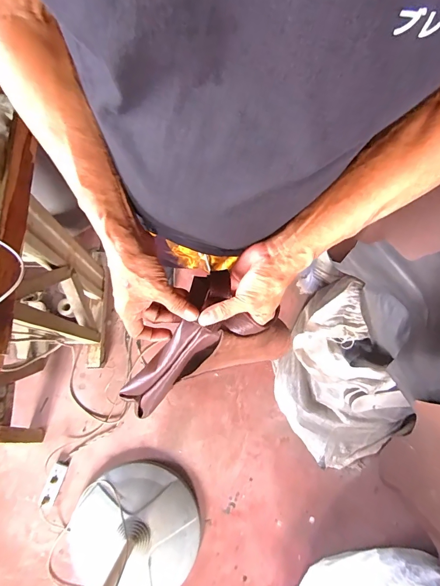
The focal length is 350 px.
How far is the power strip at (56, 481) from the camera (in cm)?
115.8
